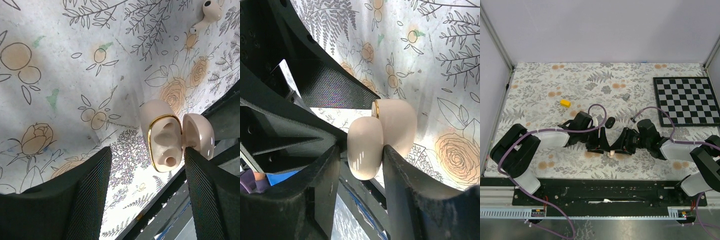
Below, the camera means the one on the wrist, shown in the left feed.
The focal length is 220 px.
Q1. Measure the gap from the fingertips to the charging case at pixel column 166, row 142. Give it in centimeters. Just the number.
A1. 1.3

